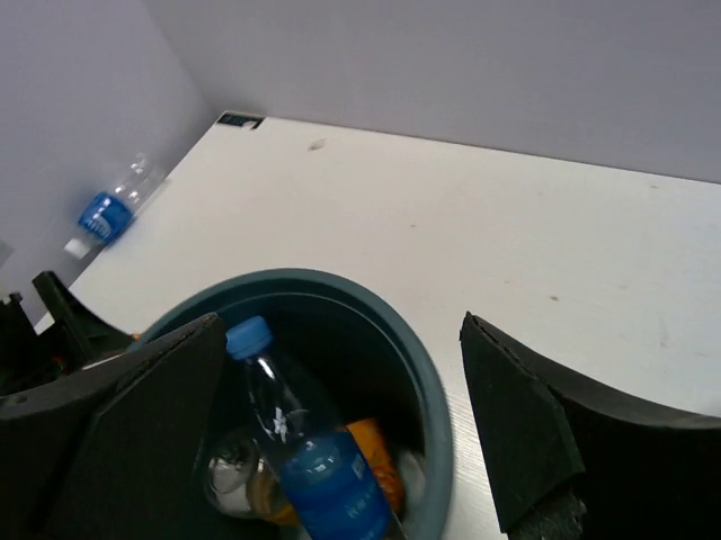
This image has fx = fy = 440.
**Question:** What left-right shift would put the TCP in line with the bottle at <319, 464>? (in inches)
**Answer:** Left by 0.9 inches

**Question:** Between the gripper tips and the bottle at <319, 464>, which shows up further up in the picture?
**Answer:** The gripper tips

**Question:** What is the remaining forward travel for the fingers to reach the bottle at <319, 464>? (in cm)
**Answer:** Approx. 1.2 centimeters

